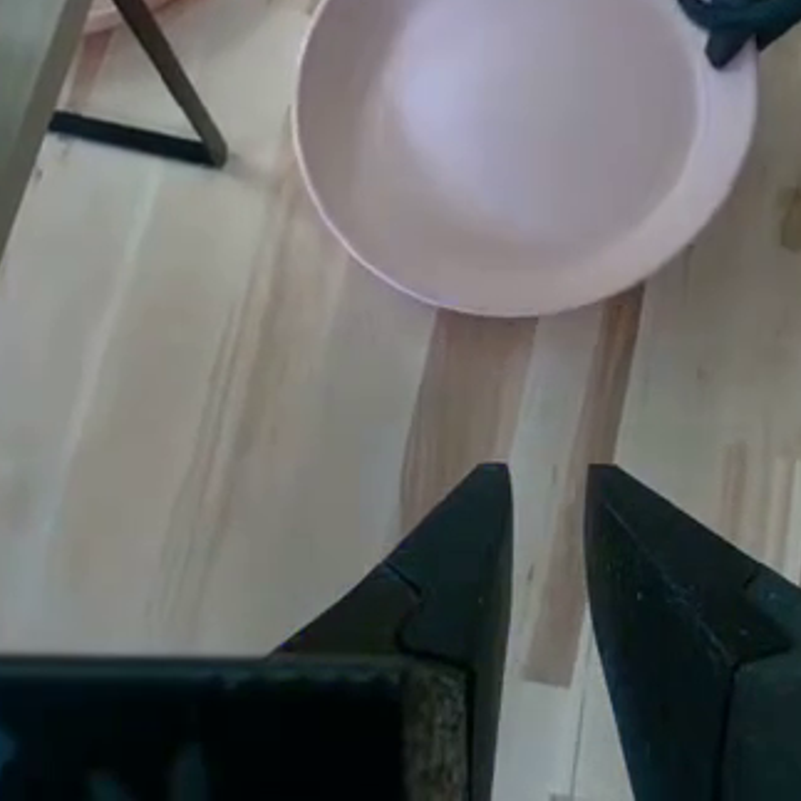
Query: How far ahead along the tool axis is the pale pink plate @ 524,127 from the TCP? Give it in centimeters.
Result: Close to 28.0 cm.
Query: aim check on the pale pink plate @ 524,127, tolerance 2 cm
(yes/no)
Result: no
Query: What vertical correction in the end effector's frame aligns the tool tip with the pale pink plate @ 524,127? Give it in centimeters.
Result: Move the gripper 3.1 cm up.
